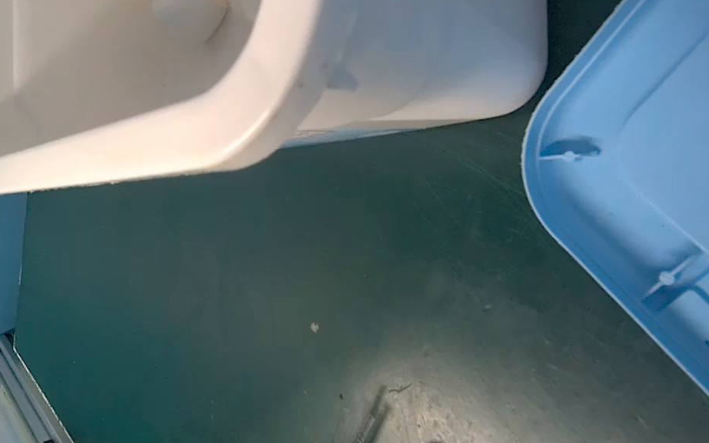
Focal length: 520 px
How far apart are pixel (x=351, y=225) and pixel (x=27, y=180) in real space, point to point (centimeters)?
It's about 17.2 cm.
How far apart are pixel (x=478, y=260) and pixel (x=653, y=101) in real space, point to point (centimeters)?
It's about 8.7 cm.
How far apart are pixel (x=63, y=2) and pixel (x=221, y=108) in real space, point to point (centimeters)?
It's about 31.2 cm.
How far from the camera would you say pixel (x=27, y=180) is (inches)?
Close to 6.2 in.
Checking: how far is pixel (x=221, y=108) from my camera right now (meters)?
Roughly 0.092 m.
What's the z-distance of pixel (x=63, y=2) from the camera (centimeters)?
It's 31.8 cm away.
